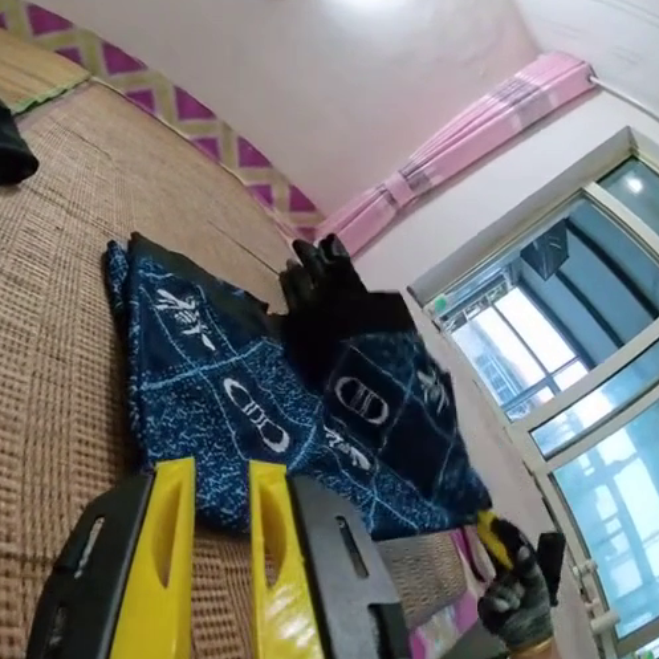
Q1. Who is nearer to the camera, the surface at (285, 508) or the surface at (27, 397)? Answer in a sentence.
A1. Looking at the surface at (285, 508) and the surface at (27, 397), the camera sits closer to the surface at (285, 508).

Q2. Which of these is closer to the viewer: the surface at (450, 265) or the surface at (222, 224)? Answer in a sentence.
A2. Between the surface at (222, 224) and the surface at (450, 265), the nearer to the camera turns out to be the surface at (222, 224).

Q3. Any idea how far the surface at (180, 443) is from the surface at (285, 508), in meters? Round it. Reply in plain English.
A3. Straight-line distance, the surface at (180, 443) to the surface at (285, 508): 0.18 m.

